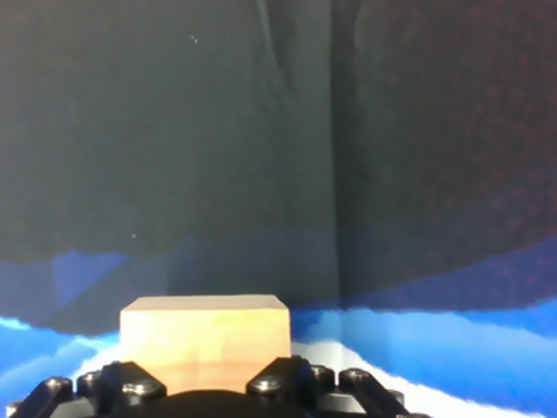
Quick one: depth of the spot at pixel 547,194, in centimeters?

I'd estimate 32.1 centimeters.

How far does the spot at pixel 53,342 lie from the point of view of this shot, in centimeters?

Somewhere near 29.6 centimeters.

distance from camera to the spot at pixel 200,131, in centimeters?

Estimated at 30.7 centimeters.

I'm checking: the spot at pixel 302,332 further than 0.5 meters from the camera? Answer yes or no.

no

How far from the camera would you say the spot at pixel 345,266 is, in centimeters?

It's roughly 31.0 centimeters from the lens.

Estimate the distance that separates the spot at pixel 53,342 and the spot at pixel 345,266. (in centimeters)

About 14.1 centimeters apart.

